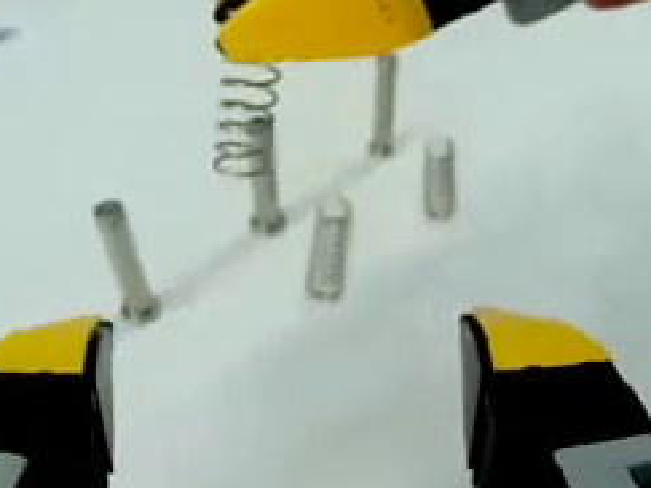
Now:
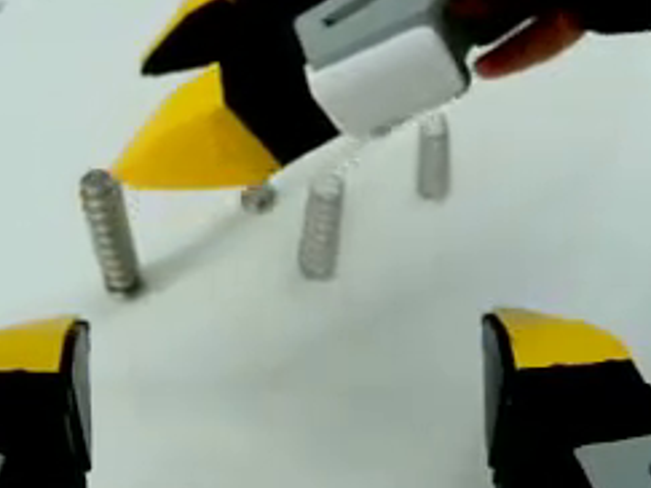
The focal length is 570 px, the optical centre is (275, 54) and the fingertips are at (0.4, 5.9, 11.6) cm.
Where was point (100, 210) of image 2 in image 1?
[114, 238]
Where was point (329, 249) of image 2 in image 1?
[337, 270]
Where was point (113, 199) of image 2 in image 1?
[125, 229]
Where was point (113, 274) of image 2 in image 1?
[128, 298]
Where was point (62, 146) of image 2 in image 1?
[79, 169]
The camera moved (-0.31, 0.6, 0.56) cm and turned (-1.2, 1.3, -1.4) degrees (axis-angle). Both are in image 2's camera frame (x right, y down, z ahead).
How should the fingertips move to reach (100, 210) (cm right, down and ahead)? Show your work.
Match in image 1: (114, 238)
Lens distortion: too large to triangulate
Depth by eye ~ 18.4 cm
Right of the camera ~ -6.0 cm
Down from the camera ~ 5.3 cm
Offset = (right, down, depth) - fingertips = (-6.0, 5.3, 18.4) - (0.4, 5.9, 11.6) = (-6.4, -0.6, 6.8) cm
Would closing now pinch that exact spot? no
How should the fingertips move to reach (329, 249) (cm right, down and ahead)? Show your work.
Match in image 1: (337, 270)
Lens distortion: too large to triangulate
Depth by eye ~ 22.3 cm
Right of the camera ~ 2.2 cm
Down from the camera ~ 8.0 cm
Offset = (right, down, depth) - fingertips = (2.2, 8.0, 22.3) - (0.4, 5.9, 11.6) = (1.8, 2.1, 10.7) cm
Would closing now pinch that exact spot? no
